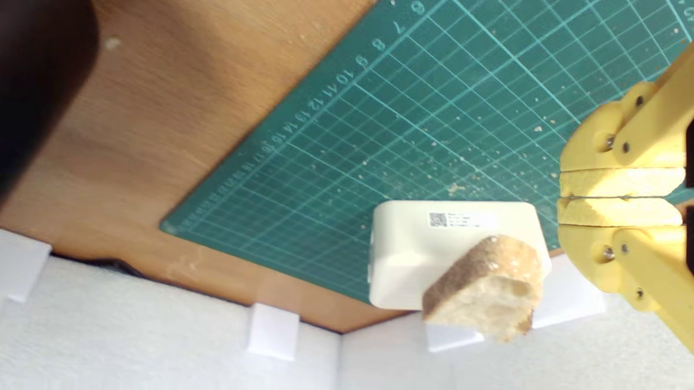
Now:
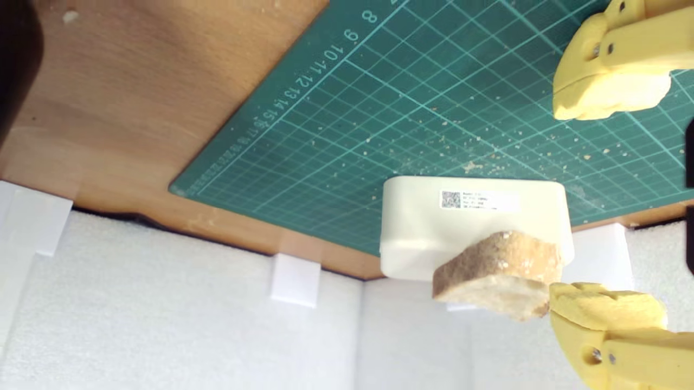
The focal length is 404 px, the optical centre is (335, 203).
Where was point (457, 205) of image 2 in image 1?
[444, 224]
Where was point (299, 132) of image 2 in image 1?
[302, 156]
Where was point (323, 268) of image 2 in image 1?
[301, 320]
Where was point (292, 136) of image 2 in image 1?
[295, 161]
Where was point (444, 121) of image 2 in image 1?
[434, 142]
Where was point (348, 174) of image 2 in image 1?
[342, 201]
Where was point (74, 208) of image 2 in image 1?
[51, 253]
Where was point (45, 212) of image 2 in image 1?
[23, 256]
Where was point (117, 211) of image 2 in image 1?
[95, 257]
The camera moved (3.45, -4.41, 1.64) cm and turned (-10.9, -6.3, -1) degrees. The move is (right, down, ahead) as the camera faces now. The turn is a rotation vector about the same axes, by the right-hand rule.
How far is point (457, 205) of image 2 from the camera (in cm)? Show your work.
In image 1: (444, 224)
Lens distortion: small
Corrected for the turn = (444, 224) rotated by (10.9, 6.3, 1) degrees = (495, 148)
Disparity in y = 148 − 205 = -57 px
Pixels from centre = 148 − 203 = -55 px
Depth = (focal length × move down − pixels from centre × move ahead) / disparity = (404 × (-4.41) − (-55) × 1.64) / (-57) = (-1781.64 − (-90.2)) / (-57) = -1691.44 / (-57) = 29.7 cm
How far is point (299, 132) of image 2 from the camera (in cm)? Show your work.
In image 1: (302, 156)
Lens distortion: small
Corrected for the turn = (302, 156) rotated by (10.9, 6.3, 1) degrees = (348, 75)
Disparity in y = 75 − 132 = -57 px
Pixels from centre = 75 − 203 = -128 px
Depth = (focal length × move down − pixels from centre × move ahead) / disparity = (404 × (-4.41) − (-128) × 1.64) / (-57) = (-1781.64 − (-209.92)) / (-57) = -1571.72 / (-57) = 27.6 cm
